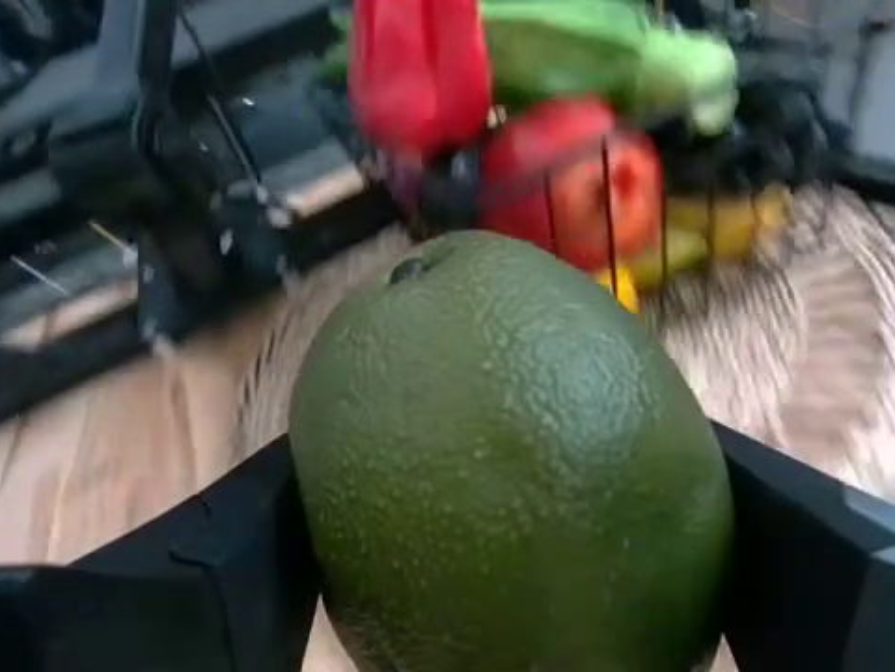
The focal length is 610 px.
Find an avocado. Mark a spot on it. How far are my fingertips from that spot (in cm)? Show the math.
Where the fingertips would meet: at (506, 438), depth ~ 10.9 cm
Avocado: at (511, 469), depth ~ 6.8 cm
Ahead = object depth - fingertip depth = 6.8 - 10.9 = -4.1 cm
Right of the fingertips ~ -0.3 cm
Down from the fingertips ~ -0.4 cm
Straight-line distance = sqrt(ahead**2 + right**2 + down**2) = sqrt((-4.1)**2 + (-0.3)**2 + (-0.4)**2) = 4.1 cm
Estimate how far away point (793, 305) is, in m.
0.295
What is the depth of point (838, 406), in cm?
24.5
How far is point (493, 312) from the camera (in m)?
0.076
